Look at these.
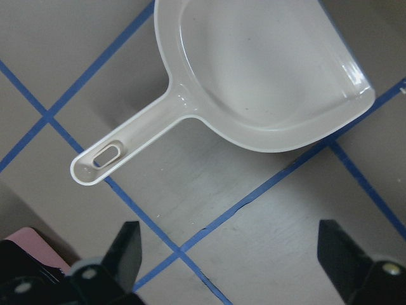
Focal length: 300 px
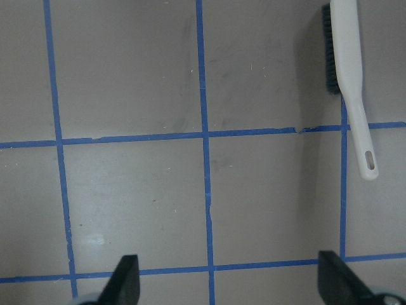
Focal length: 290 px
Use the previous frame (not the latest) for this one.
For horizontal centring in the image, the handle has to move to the right.
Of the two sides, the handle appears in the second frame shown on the right.
